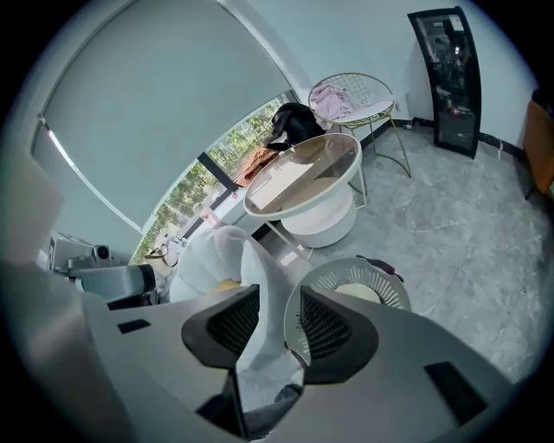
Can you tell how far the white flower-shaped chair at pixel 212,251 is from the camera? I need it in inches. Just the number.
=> 29.3
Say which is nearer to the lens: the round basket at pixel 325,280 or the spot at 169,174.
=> round basket at pixel 325,280
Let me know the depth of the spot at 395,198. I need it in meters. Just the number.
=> 0.639
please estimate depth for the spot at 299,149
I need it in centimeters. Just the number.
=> 73.4
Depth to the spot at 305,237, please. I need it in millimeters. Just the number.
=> 657
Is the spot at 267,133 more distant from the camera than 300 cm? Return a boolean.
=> False
